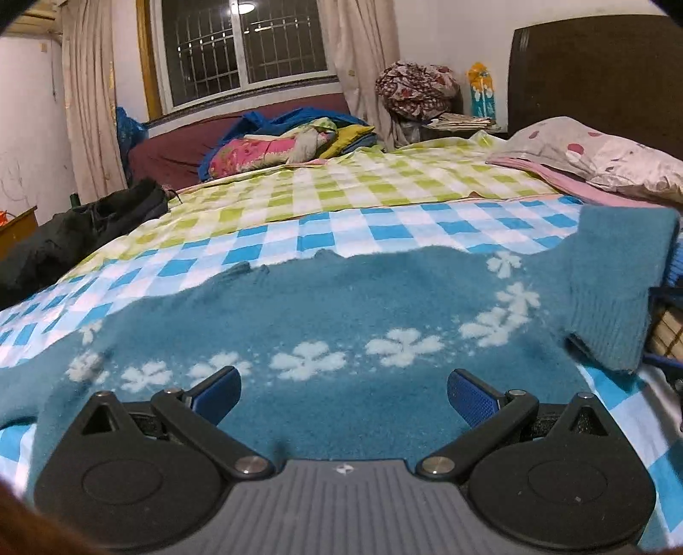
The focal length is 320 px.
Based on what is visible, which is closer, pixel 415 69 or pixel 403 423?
pixel 403 423

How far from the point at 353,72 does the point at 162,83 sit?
1.46 meters

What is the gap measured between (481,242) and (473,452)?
15.38 inches

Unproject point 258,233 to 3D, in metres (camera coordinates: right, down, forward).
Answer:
(-0.145, -0.105, 0.518)

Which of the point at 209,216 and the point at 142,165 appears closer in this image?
the point at 209,216

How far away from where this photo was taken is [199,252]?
490 mm

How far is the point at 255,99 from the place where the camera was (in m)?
1.82

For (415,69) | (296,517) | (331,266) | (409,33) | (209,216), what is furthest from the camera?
(409,33)

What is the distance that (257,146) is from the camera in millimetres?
1541

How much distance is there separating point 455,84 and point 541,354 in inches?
79.69

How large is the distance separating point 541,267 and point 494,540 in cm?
28.1

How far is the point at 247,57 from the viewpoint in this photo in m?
1.78

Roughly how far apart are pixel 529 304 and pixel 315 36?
247.8cm

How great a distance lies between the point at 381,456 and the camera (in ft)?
0.52

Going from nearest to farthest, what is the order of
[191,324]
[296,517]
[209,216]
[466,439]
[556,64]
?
[296,517] < [466,439] < [191,324] < [209,216] < [556,64]

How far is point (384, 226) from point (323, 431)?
1.196 feet

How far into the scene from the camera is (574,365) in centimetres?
16.8

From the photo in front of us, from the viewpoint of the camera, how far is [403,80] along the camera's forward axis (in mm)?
1547

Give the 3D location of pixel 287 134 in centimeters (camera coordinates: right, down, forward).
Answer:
(-33.2, -93.1, 165.7)

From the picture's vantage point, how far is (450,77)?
155.4 cm

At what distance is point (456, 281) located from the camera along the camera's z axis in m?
0.27

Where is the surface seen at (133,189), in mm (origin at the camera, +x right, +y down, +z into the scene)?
(-629, -317, 762)

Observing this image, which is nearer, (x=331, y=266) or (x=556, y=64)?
(x=331, y=266)
